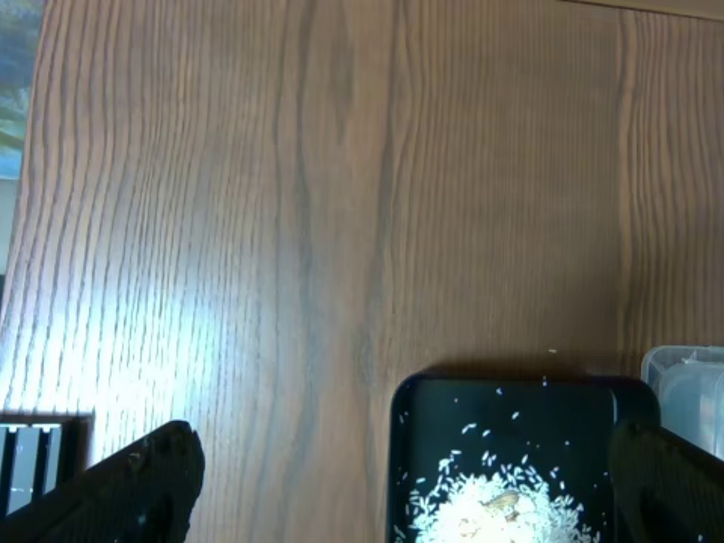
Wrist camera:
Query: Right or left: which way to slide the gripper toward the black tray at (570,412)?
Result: Right
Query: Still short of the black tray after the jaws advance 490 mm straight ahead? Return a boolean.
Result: False
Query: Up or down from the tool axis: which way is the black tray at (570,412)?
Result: Down
